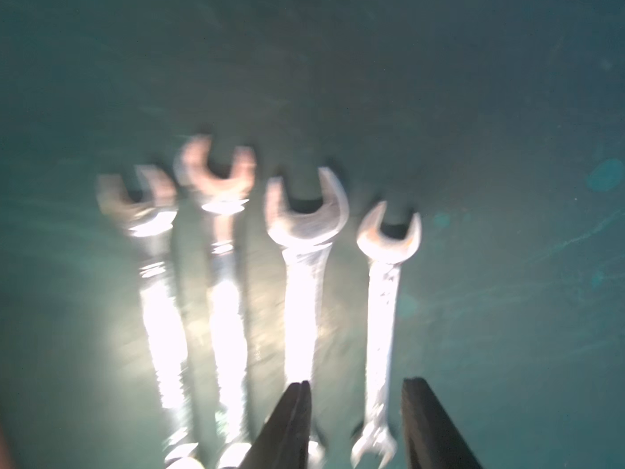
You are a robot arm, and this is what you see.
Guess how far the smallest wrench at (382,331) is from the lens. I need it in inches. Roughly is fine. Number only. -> 6
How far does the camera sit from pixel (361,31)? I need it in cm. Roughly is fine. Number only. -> 12
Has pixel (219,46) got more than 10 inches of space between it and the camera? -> No.
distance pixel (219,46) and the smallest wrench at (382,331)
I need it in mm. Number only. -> 141
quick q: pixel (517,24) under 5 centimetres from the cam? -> No.
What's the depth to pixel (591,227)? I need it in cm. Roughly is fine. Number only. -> 14
